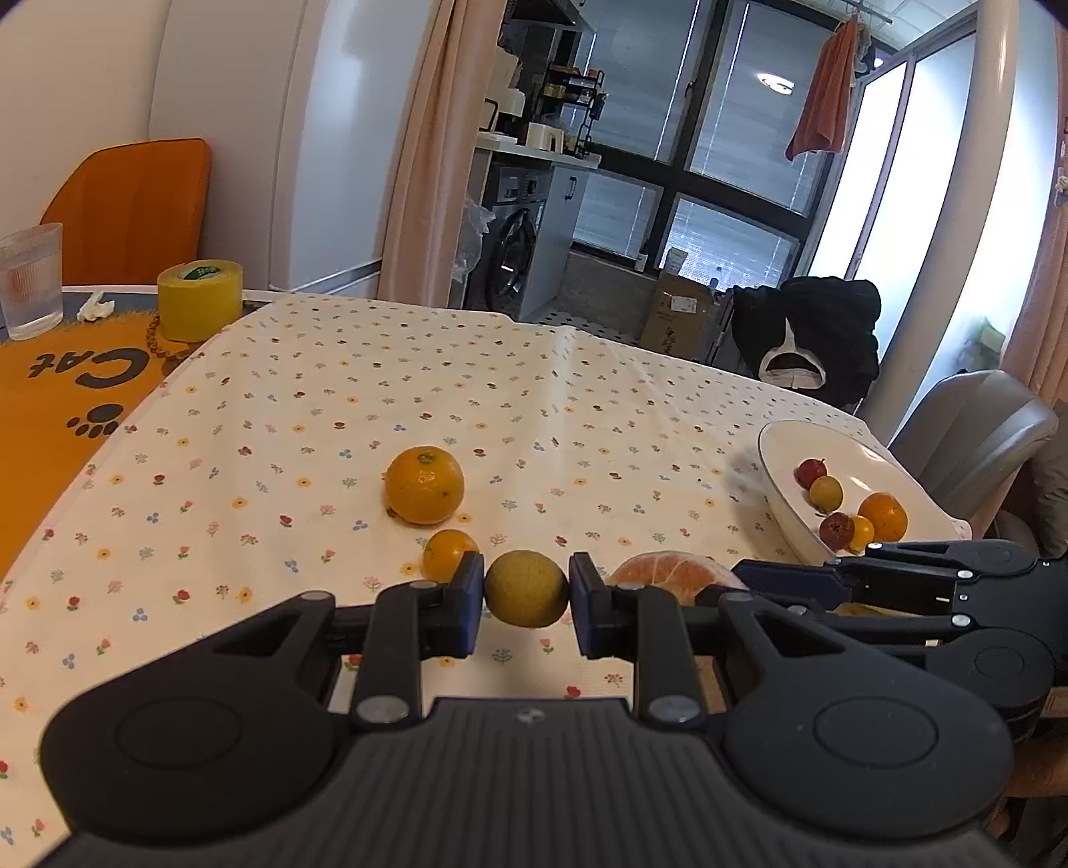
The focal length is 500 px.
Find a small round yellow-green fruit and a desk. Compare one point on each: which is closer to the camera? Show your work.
Small round yellow-green fruit: pixel (524, 588), depth ≈ 13.1 cm
Desk: pixel (400, 373), depth ≈ 36.1 cm
Depths: 13.1 < 36.1
Answer: small round yellow-green fruit
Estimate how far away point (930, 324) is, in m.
0.975
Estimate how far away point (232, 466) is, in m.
0.218
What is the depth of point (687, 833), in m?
0.038
